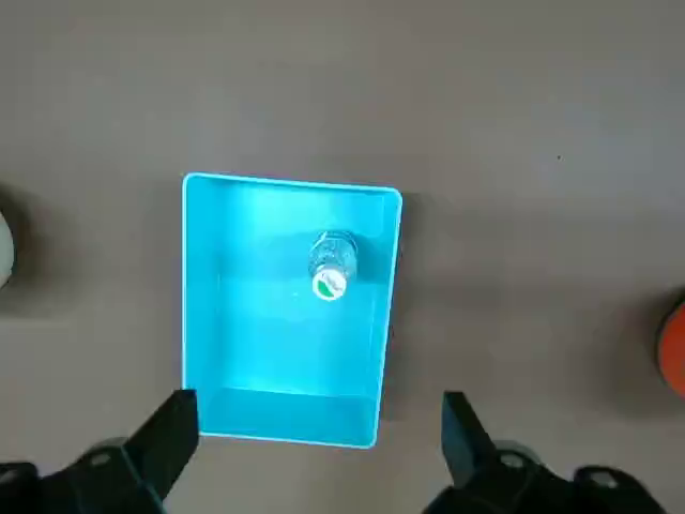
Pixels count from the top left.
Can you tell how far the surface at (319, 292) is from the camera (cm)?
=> approximately 40 cm
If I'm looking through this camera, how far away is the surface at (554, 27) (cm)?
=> approximately 50 cm
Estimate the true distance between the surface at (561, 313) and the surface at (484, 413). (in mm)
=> approximately 184 mm
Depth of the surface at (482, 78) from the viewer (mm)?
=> approximately 517 mm
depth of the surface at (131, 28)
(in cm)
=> approximately 51 cm
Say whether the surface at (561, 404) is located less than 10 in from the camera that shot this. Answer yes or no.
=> no
